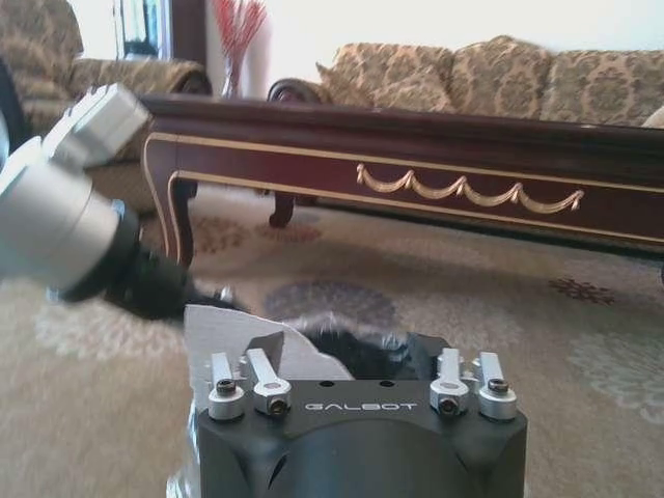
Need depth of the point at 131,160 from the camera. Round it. 1.5 m
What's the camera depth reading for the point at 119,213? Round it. 0.3 m
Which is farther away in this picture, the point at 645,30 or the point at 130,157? The point at 645,30
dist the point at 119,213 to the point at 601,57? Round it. 2.7 m
